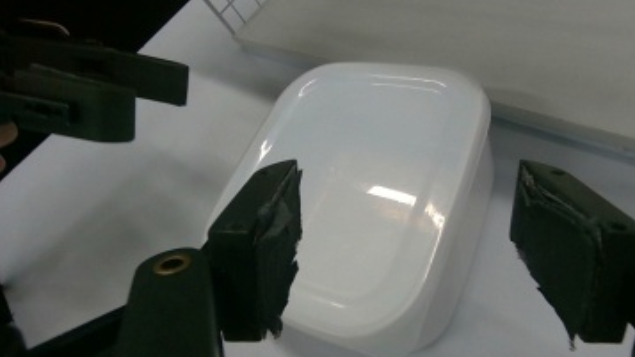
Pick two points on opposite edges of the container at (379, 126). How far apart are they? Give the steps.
Physical size ~ 12.2 cm
Opposite edges: (310, 334), (400, 66)
Size in pixels = sqrt((400 - 310)**2 + (334 - 66)**2) = 283 px
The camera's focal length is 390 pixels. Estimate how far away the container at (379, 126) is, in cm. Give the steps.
Depth = focal length * physical size / size in pixels = 390 * 12.2 / 283 = 16.8 cm
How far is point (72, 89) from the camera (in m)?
0.161
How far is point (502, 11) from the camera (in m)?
0.250
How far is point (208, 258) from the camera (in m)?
0.069
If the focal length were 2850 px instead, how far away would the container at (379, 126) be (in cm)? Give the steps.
Depth = focal length * physical size / size in pixels = 2850 * 12.2 / 283 = 122.9 cm
